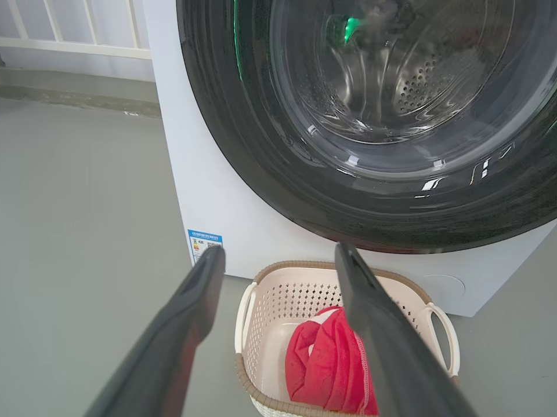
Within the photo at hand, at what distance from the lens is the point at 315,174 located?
1.218ft

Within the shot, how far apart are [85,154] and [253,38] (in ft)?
2.780

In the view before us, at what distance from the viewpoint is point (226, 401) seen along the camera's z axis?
0.428 m

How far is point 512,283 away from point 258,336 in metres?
0.584

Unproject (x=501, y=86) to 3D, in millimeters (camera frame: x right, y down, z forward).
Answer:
(243, -133, 292)

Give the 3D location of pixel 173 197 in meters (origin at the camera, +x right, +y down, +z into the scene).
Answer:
(-0.282, -0.028, 0.769)

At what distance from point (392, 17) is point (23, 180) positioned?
39.11 inches

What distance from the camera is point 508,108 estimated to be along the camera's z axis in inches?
11.75

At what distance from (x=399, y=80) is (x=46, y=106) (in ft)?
4.736

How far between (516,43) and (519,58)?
0.62 inches

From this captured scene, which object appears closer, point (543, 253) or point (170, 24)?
point (170, 24)

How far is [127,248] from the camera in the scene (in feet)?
2.116

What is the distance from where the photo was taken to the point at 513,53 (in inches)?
10.64

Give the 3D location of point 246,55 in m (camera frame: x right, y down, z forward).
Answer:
(-0.034, -0.167, 0.305)

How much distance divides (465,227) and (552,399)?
0.366 meters

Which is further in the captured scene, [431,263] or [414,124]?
[431,263]

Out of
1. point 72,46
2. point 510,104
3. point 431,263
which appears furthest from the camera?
point 72,46

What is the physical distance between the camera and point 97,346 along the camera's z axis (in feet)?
1.568

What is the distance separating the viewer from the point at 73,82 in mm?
1174

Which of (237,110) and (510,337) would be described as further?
(510,337)

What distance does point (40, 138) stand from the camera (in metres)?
0.977

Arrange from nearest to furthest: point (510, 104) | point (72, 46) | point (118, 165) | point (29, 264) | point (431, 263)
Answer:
point (510, 104) < point (431, 263) < point (29, 264) < point (118, 165) < point (72, 46)

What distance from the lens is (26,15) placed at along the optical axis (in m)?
1.064
